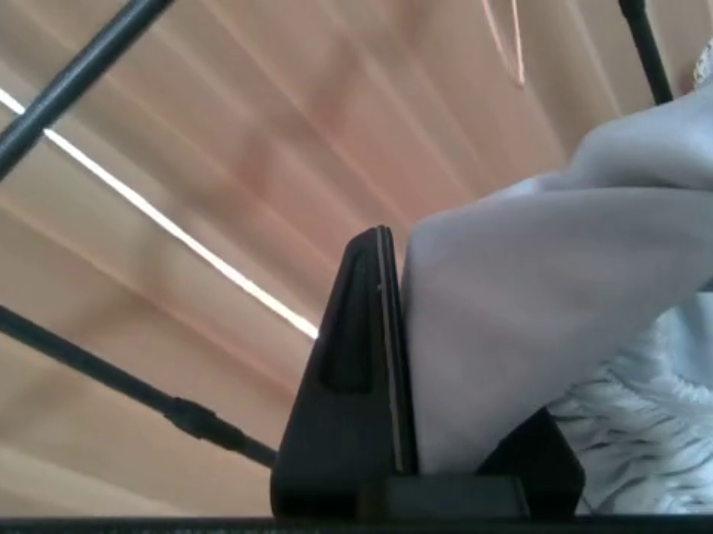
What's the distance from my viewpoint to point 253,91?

~63.1 centimetres.

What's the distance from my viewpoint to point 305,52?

~64.6 centimetres.

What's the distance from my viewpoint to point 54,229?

~58.7 centimetres.

